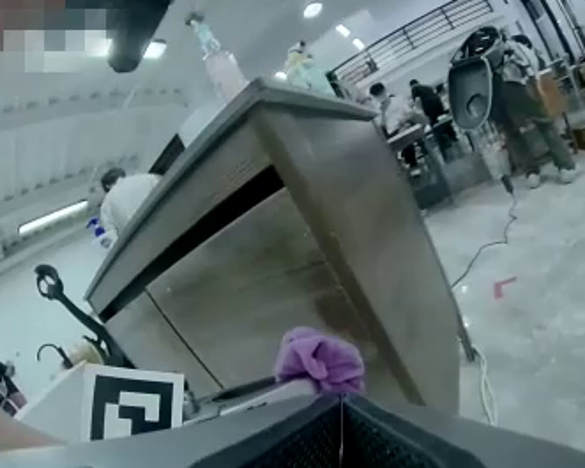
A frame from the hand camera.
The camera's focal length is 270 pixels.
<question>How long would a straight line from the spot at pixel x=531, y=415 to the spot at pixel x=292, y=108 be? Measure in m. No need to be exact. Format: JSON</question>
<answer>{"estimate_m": 0.76}</answer>
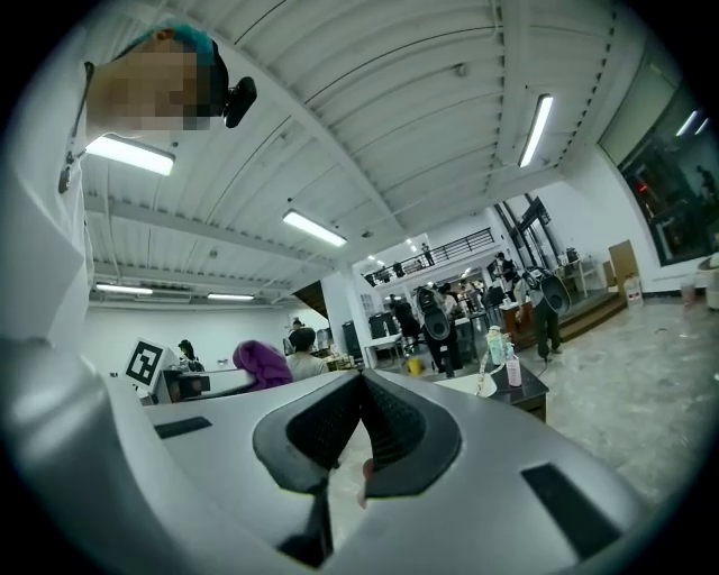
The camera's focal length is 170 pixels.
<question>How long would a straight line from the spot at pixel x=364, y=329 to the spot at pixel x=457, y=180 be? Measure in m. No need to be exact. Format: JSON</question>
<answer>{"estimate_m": 3.27}</answer>
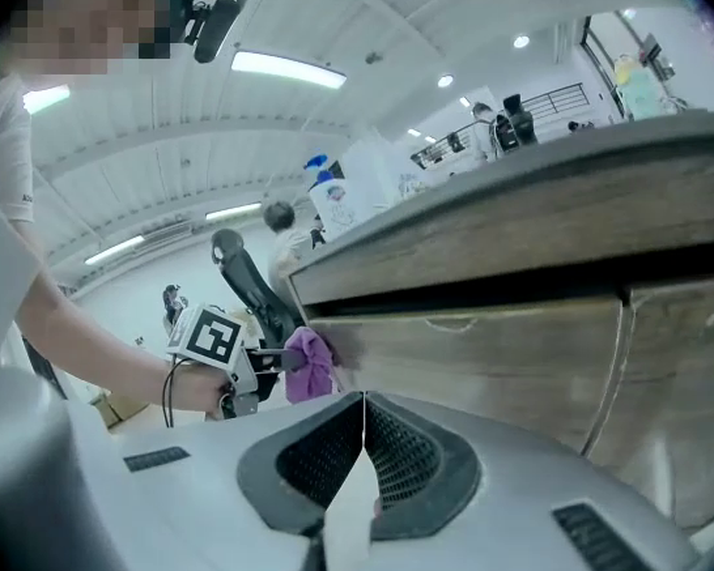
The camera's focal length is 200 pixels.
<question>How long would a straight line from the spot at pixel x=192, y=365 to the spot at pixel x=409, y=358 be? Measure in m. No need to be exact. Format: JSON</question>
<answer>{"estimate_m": 0.24}</answer>
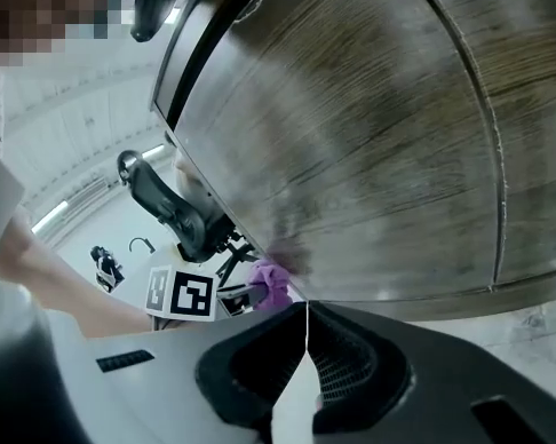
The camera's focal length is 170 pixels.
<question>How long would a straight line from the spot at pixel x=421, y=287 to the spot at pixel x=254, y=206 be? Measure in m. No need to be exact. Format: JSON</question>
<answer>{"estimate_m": 0.29}</answer>
